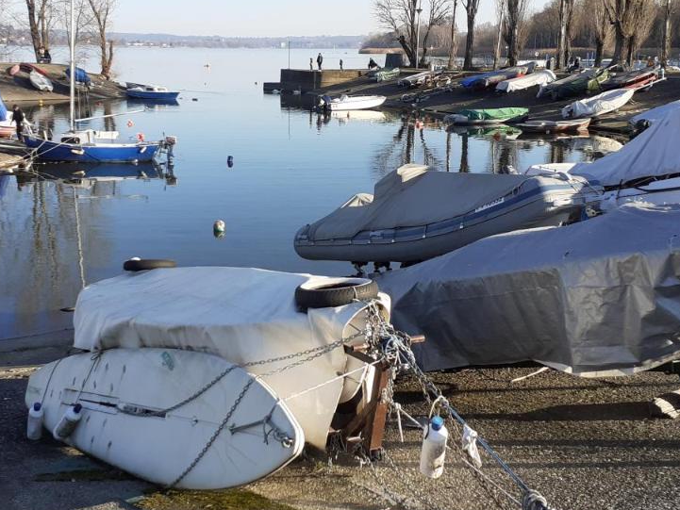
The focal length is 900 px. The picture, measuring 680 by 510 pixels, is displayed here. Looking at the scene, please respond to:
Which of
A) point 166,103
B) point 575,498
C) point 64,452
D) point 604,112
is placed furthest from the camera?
point 166,103

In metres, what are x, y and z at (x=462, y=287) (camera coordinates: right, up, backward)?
(1.28, -0.33, -9.55)

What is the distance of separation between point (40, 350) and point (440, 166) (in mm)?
27296

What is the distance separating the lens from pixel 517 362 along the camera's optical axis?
370 inches

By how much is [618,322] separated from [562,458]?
4.47 feet

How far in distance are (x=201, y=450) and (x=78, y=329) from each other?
2656mm

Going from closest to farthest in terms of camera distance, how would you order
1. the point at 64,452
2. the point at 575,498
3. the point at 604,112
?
1. the point at 575,498
2. the point at 64,452
3. the point at 604,112

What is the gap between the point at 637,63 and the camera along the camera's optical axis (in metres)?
75.3

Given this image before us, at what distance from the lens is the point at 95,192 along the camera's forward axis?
31.0m

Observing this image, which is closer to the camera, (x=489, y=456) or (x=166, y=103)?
(x=489, y=456)

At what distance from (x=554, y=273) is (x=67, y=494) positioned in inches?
196

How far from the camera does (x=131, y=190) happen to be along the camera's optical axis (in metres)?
31.5

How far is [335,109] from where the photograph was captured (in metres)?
67.8

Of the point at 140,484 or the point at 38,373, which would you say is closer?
the point at 140,484

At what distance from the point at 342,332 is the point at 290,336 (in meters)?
0.47

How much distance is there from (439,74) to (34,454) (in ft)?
231

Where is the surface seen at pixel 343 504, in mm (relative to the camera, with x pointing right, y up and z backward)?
(25, -2068, -7603)

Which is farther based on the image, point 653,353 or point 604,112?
point 604,112

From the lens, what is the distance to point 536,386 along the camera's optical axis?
10.5 meters

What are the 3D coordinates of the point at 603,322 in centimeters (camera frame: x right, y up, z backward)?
(248, -63, -869)

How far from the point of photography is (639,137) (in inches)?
676

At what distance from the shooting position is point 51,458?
8.90 m

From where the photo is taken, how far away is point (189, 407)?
7978mm
